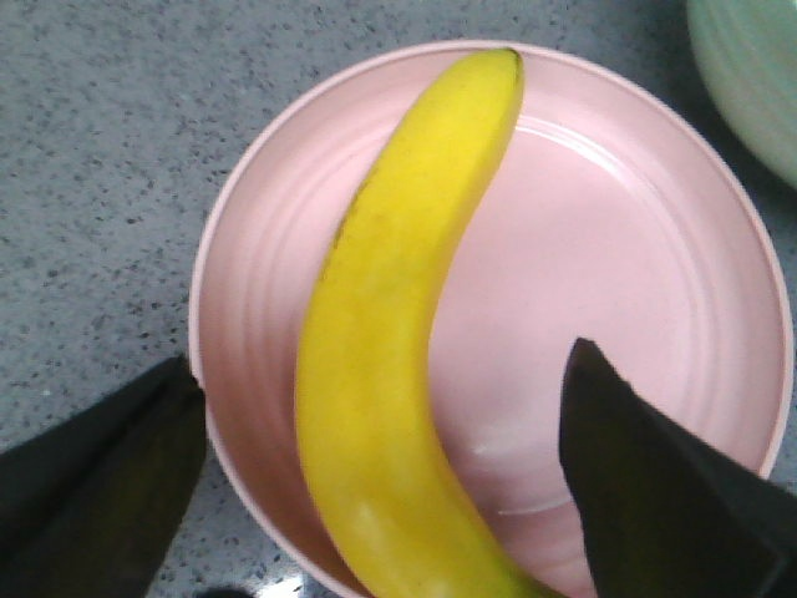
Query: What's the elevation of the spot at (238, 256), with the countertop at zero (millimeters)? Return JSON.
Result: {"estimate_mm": 22}
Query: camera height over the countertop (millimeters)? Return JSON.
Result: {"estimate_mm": 215}
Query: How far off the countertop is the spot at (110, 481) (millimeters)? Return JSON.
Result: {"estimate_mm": 131}
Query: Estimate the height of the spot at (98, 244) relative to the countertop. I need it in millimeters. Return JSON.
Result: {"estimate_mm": 0}
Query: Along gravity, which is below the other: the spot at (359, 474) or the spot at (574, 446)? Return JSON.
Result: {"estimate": "spot at (359, 474)"}
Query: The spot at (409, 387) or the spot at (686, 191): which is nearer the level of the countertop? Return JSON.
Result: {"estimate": "spot at (686, 191)"}
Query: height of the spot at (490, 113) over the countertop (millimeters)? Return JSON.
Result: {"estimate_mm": 42}
